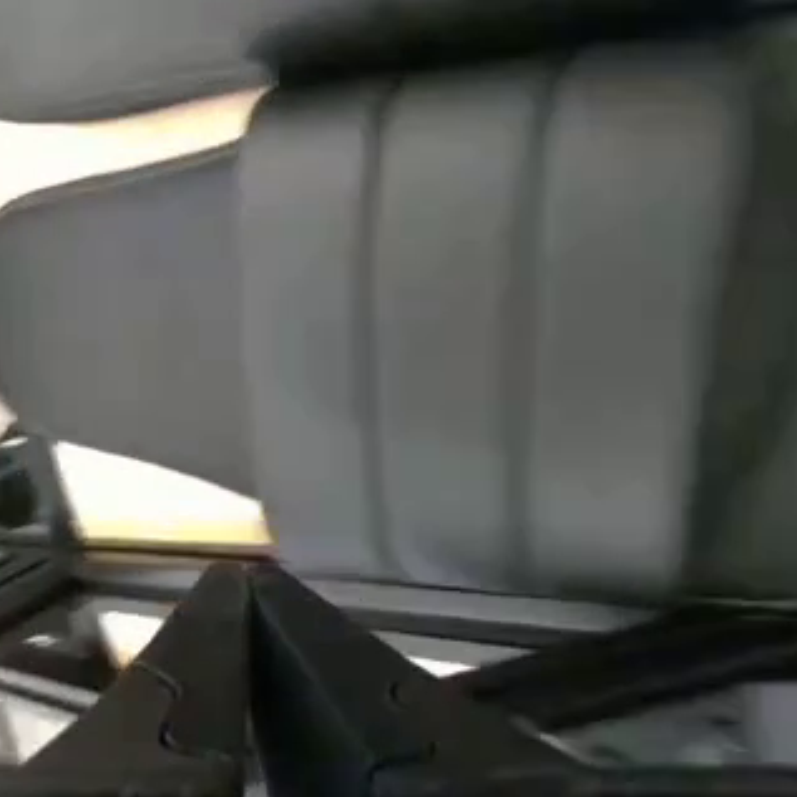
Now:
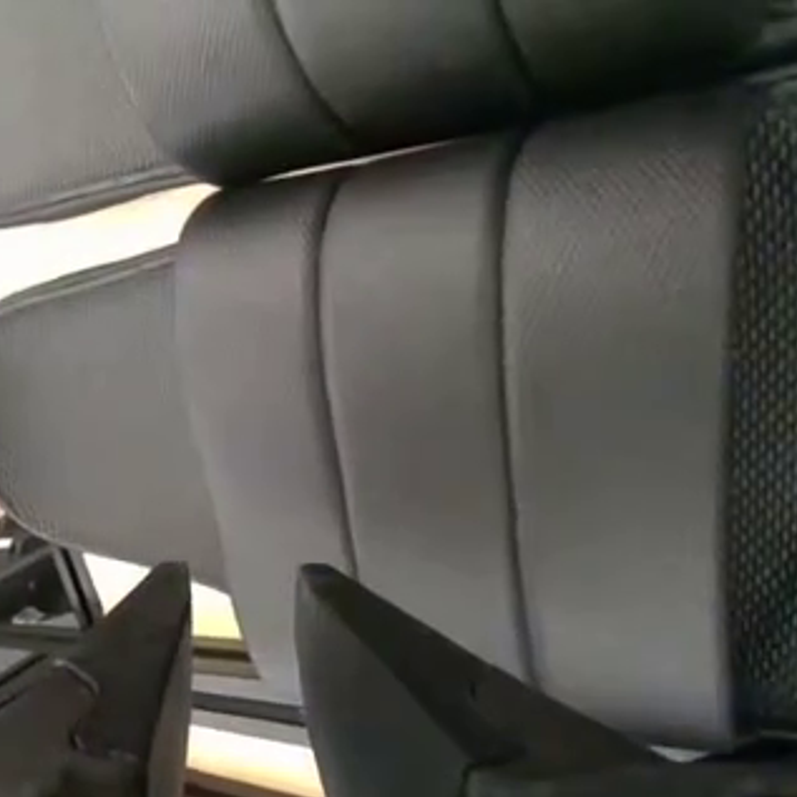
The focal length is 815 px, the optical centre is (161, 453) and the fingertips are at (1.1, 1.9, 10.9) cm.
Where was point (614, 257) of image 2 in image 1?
[639, 170]
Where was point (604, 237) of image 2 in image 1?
[632, 153]
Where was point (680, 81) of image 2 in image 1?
[697, 18]
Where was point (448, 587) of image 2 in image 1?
[457, 480]
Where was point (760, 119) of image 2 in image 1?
[763, 57]
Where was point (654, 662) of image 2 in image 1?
[621, 540]
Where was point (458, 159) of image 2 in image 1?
[507, 71]
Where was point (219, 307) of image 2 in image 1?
[277, 202]
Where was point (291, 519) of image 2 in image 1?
[324, 424]
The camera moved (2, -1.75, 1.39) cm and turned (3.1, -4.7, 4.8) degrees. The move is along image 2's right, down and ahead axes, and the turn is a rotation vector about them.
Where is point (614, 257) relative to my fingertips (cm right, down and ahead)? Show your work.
Match in image 1: (639, 170)
Lens distortion: small
Corrected for the turn = (639, 170) rotated by (-3.1, 4.7, -4.8) degrees = (698, 162)
Parallax in y = 162 − 257 = -95 px
Pixels from centre = 162 − 453 = -291 px
Depth = (focal length × move down − pixels from centre × move ahead) ÷ parallax = (815 × (-1.75) − (-291) × 1.39) ÷ (-95) = (-1426.25 − (-404.49)) ÷ (-95) = -1021.76 ÷ (-95) = 10.8 cm
Right of the camera = (x − centre x) × depth ÷ focal length = (614 − 161) × 10.8 ÷ 815 = 6.0 cm
Down from the camera = (y − centre y) × depth ÷ focal length = (257 − 453) × 10.8 ÷ 815 = -2.6 cm
From the fingertips = (right, down, depth) − fingertips = (6.0, -2.6, 10.8) − (1.1, 1.9, 10.9) = (4.9, -4.5, -0.1) cm
Between the fingers? no
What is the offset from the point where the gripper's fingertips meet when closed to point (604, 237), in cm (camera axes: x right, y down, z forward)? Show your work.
Match in image 1: (632, 153)
Lens distortion: small
Corrected for the turn = (632, 153) rotated by (-3.1, 4.7, -4.8) degrees = (689, 146)
Parallax in y = 146 − 237 = -91 px
Pixels from centre = 146 − 453 = -307 px
Depth = (focal length × move down − pixels from centre × move ahead) ÷ parallax = (815 × (-1.75) − (-307) × 1.39) ÷ (-91) = (-1426.25 − (-426.73)) ÷ (-91) = -999.52 ÷ (-91) = 11.0 cm
Right of the camera = (x − centre x) × depth ÷ focal length = (604 − 161) × 11.0 ÷ 815 = 6.0 cm
Down from the camera = (y − centre y) × depth ÷ focal length = (237 − 453) × 11.0 ÷ 815 = -2.9 cm
From the fingertips = (right, down, depth) − fingertips = (6.0, -2.9, 11.0) − (1.1, 1.9, 10.9) = (4.9, -4.8, 0.1) cm
Between the fingers? no
